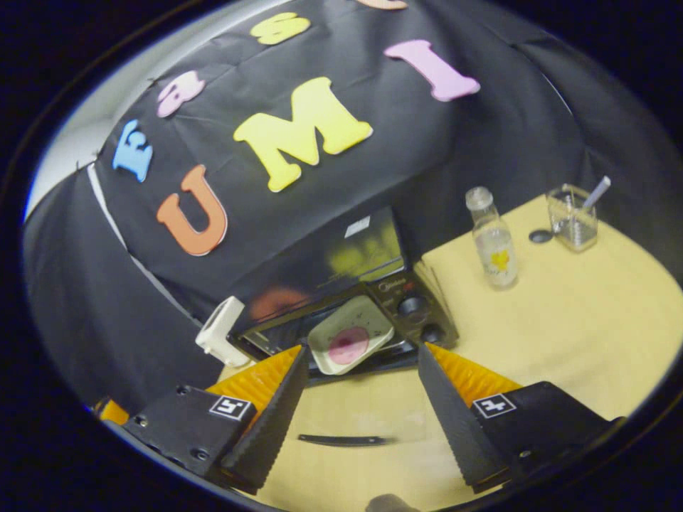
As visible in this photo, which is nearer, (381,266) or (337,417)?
(381,266)

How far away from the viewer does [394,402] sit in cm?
27.6

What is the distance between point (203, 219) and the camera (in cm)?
68.1

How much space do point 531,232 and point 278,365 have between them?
0.550 metres

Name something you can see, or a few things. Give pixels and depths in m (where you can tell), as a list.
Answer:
- small dark lid (541, 235): 0.348 m
- glass beaker (573, 217)

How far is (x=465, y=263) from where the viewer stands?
0.444 m

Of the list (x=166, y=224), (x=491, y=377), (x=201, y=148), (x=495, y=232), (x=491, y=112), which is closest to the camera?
(x=491, y=377)

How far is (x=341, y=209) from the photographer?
2.106 feet

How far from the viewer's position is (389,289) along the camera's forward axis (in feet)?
0.751

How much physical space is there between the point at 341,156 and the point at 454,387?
624 mm

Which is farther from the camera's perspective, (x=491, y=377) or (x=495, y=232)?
(x=495, y=232)

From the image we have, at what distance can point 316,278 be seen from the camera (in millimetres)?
323

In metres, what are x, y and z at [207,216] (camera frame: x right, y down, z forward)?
(-0.464, -0.155, 0.677)

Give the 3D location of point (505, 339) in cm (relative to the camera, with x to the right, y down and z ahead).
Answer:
(23.6, 13.8, 24.6)

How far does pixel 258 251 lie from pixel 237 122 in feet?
1.631

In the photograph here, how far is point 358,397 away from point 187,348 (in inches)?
26.79

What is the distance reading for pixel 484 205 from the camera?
0.275 metres

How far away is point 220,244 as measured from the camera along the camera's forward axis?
0.725 m
